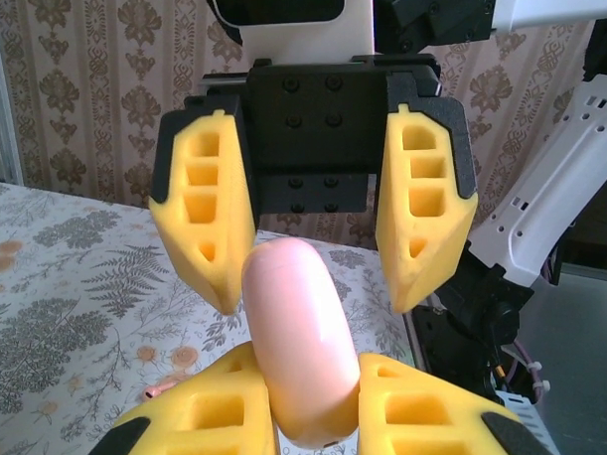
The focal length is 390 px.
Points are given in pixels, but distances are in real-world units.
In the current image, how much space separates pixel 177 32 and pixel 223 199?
595mm

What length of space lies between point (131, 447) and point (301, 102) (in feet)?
0.409

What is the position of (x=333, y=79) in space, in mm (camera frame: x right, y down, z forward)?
(11, -54, 143)

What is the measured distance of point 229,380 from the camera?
0.073m

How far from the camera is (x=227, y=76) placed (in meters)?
0.163

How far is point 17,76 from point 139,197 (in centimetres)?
27.5

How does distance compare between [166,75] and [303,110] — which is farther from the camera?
[166,75]

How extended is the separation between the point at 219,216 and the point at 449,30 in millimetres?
180

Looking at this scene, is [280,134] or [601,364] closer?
[280,134]

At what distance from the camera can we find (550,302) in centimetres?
63.3

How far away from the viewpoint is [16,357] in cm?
37.5

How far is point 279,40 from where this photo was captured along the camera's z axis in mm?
144

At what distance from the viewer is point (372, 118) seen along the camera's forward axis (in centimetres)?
15.2

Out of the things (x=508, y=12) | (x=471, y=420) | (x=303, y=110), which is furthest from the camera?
(x=508, y=12)

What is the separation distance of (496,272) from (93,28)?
2.214ft

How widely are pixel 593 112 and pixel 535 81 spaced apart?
0.307 meters

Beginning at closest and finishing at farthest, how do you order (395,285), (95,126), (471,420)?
(471,420)
(395,285)
(95,126)

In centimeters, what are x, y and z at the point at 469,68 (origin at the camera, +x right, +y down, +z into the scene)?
(25.2, -24.2, 58.2)

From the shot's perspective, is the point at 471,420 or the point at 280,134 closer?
the point at 471,420

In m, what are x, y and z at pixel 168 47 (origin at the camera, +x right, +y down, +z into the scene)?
(-0.215, -0.287, 0.615)

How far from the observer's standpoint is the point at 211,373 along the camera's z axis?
77 millimetres

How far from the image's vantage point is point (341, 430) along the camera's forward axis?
0.071 m

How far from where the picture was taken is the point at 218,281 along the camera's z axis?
107 millimetres
